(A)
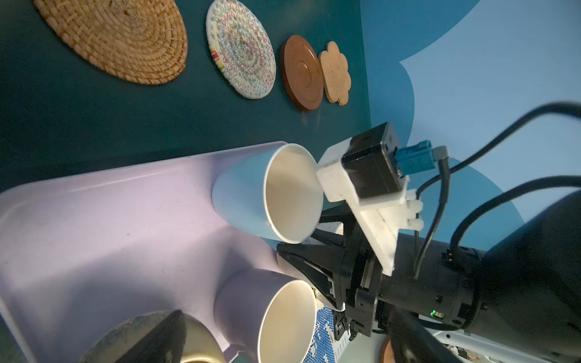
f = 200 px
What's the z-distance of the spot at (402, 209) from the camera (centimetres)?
13.3

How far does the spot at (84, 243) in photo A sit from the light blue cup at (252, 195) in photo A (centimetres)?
13.0

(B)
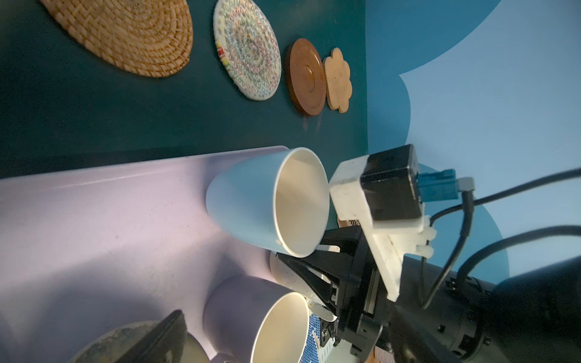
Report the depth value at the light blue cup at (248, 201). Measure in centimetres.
16.1

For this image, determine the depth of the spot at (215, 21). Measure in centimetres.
21.0

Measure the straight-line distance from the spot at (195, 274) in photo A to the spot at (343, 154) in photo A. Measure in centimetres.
18.9

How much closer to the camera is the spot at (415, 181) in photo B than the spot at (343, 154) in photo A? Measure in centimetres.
2.0

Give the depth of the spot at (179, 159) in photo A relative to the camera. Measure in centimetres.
20.2

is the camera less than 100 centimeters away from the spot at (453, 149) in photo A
yes

